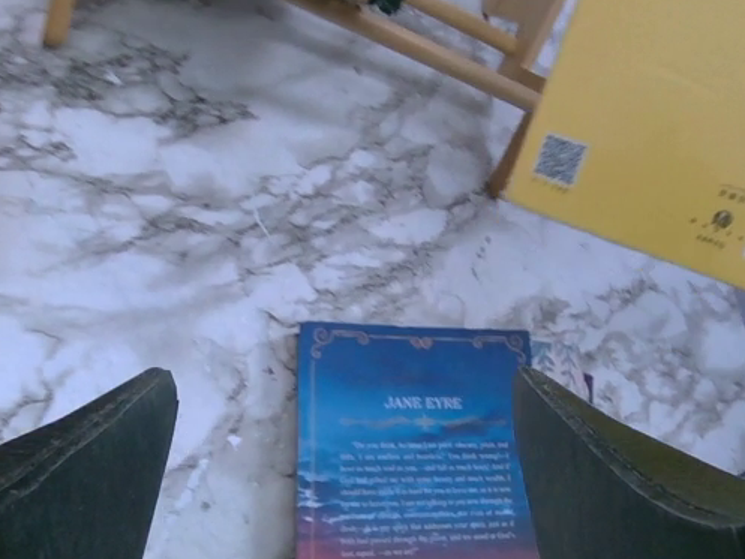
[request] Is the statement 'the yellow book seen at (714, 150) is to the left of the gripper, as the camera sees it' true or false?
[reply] False.
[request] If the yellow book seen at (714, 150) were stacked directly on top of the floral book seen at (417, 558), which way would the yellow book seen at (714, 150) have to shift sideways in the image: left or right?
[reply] Left.
